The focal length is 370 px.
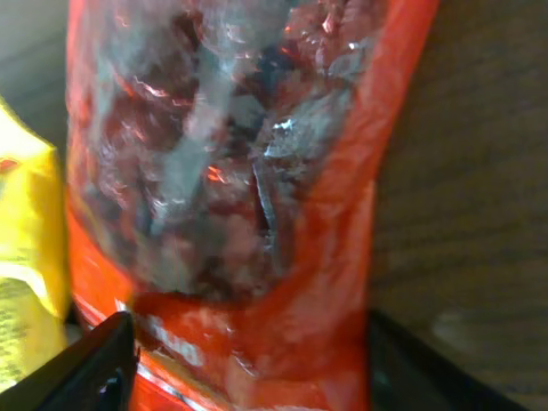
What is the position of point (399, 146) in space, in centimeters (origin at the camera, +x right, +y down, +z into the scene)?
(3.0, -1.4, 9.2)

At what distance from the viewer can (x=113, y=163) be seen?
0.279 feet

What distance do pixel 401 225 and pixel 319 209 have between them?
27 millimetres

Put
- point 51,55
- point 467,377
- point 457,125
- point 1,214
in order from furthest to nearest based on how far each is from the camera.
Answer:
point 51,55 > point 1,214 > point 457,125 > point 467,377

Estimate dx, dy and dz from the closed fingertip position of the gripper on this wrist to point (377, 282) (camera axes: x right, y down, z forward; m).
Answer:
(0.034, -0.015, 0.002)

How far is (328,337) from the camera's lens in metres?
0.081

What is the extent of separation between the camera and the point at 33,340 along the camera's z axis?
0.108 metres

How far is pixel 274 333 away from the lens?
0.259 ft

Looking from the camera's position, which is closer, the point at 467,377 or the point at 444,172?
the point at 467,377

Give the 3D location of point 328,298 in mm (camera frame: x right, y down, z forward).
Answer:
(11, 20, 80)

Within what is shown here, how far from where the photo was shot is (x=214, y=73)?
0.077 meters

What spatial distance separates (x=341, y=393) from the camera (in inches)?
3.27

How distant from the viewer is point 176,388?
3.49 inches

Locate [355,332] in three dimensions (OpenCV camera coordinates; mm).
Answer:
(18, 28, 84)

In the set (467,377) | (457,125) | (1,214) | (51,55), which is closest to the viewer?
(467,377)

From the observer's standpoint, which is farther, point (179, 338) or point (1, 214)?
point (1, 214)

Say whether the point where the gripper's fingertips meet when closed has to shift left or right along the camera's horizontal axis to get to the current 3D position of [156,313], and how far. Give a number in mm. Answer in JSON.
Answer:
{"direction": "left", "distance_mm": 19}

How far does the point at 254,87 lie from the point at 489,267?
0.213 ft

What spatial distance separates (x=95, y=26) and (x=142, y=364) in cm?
8.5

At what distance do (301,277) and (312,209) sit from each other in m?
0.015

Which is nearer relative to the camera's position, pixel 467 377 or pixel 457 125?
pixel 467 377

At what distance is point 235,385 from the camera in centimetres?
8.1

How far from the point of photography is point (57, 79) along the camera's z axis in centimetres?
14.7

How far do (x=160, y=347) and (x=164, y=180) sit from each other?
40 millimetres

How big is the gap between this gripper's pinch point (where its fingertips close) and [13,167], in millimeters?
94

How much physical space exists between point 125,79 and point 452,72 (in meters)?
0.075

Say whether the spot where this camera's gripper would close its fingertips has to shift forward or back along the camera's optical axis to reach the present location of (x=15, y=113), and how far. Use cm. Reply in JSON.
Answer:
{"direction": "forward", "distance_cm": 6.8}
